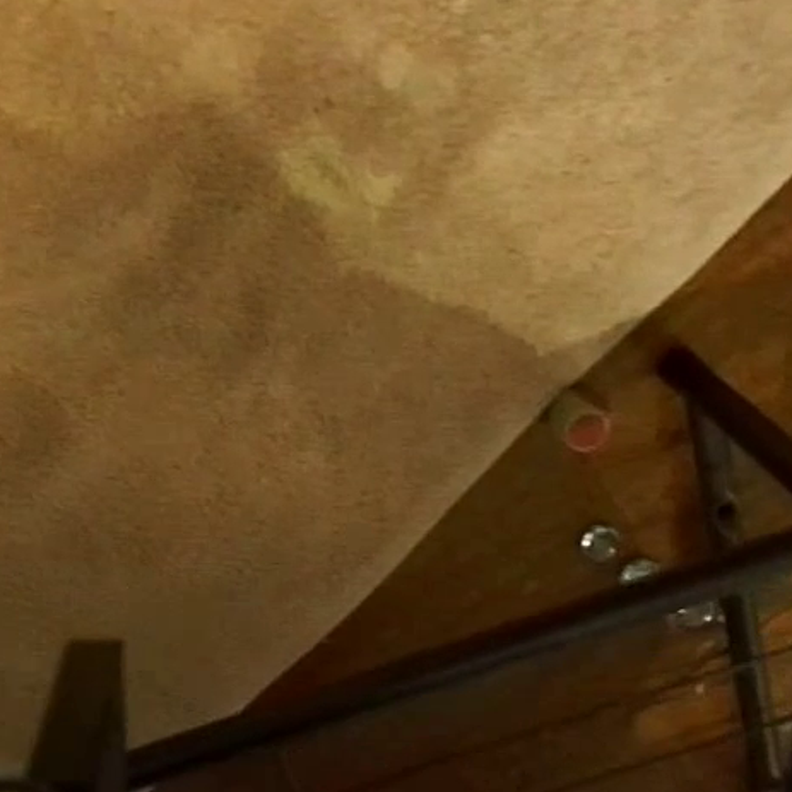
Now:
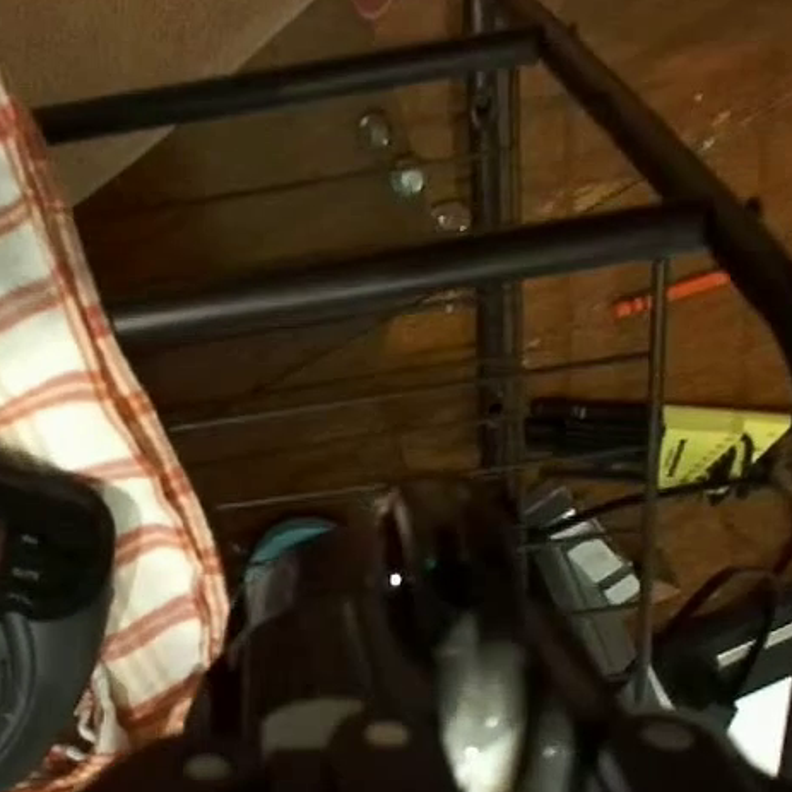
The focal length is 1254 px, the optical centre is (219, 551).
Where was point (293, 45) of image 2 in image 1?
[499, 481]
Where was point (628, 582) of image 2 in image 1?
out of view
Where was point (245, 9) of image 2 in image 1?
[444, 462]
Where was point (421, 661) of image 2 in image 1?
on the gripper
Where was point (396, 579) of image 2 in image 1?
moved
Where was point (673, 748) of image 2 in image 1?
on the gripper
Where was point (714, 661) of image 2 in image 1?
out of view
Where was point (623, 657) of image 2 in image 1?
out of view
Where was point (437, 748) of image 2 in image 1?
on the gripper
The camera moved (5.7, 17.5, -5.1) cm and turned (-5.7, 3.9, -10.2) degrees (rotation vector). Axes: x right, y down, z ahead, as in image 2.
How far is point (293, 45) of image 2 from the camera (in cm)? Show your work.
In image 1: (499, 481)
Lens distortion: small
With the camera's turn undone = (499, 481) rotated by (5.7, -3.9, 10.2) degrees = (432, 400)
Parallax in y = 400 - 45 = 355 px
Pixels from centre = 400 - 551 = -151 px
Depth = (focal length * move down - pixels from centre * move ahead) / parallax = (1254 * 17.5 - (-151) * (-5.1)) / 355 = (21945 - 770.1) / 355 = 21174.9 / 355 = 59.6 cm
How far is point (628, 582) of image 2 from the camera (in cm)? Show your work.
In image 1: out of view, so can't triangulate
Depth ≈ 75.3 cm
